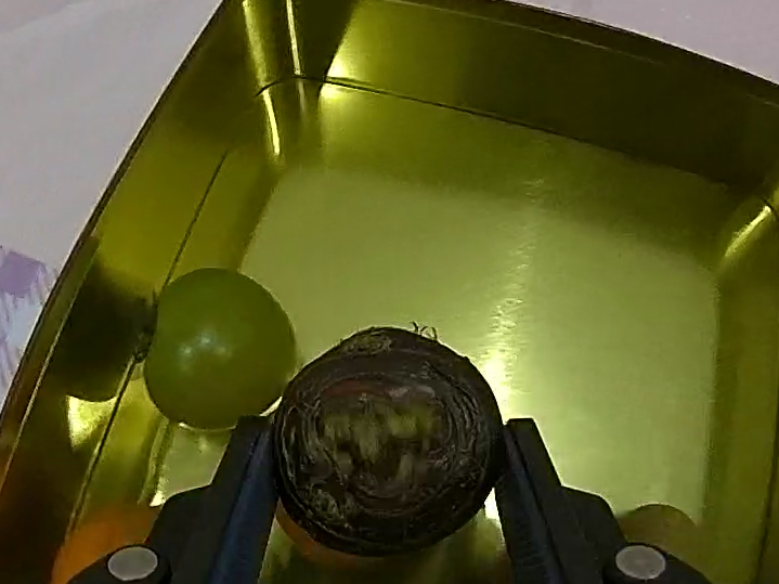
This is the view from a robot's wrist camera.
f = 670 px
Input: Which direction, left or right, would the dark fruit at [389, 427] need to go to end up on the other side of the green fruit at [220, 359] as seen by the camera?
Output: Left.
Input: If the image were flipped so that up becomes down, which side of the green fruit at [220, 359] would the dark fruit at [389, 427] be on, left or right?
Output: Right.
